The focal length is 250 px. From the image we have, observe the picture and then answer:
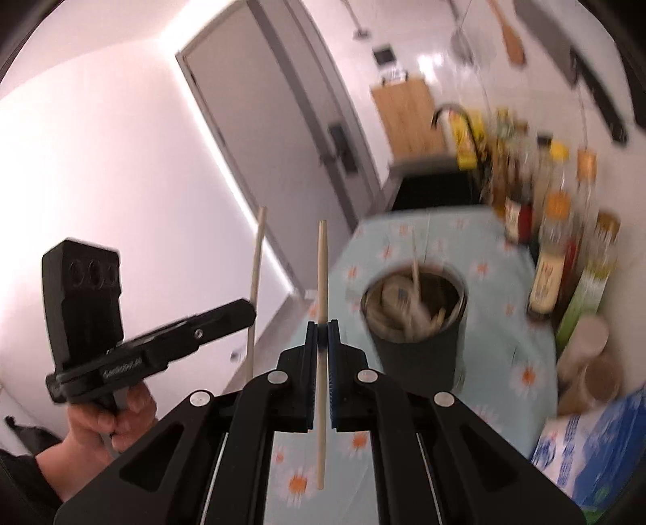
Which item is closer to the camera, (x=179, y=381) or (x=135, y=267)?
(x=135, y=267)

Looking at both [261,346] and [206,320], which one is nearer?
[206,320]

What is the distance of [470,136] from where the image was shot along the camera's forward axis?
0.755 meters

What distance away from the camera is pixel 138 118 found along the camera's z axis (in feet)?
3.102

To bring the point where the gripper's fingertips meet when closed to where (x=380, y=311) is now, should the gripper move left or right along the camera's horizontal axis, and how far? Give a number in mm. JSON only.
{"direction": "right", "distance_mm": 63}

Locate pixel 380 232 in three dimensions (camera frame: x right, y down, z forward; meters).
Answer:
(0.170, -0.101, 0.677)

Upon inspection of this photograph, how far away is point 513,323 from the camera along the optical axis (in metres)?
0.295

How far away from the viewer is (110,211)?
2.995 feet

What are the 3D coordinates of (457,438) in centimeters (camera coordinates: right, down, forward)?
(3.5, 4.4, 4.5)

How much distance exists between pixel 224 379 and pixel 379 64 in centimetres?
199.0

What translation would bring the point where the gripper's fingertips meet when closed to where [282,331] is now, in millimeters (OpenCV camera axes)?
(-287, 439, 1670)

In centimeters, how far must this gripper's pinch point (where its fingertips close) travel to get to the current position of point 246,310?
5.5

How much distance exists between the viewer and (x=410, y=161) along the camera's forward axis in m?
1.001

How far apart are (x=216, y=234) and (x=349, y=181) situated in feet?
2.935

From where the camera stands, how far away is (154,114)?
102.7cm

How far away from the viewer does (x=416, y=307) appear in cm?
23.0

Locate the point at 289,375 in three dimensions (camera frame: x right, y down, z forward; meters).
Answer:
(-0.010, 0.035, 0.076)

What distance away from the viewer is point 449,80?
69.3 cm

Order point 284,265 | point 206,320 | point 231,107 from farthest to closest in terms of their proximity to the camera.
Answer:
point 284,265, point 231,107, point 206,320

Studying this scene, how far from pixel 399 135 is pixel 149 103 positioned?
56.78 inches

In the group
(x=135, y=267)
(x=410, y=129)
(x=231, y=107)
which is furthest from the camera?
(x=231, y=107)

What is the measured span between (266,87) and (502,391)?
1.477m

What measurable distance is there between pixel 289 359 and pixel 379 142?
1.158 metres

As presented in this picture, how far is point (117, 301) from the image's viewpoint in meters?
0.154

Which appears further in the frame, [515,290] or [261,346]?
[261,346]

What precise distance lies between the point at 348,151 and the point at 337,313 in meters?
0.931

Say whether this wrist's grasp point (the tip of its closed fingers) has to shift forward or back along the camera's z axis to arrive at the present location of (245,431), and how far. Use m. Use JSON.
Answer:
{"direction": "back", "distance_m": 0.077}
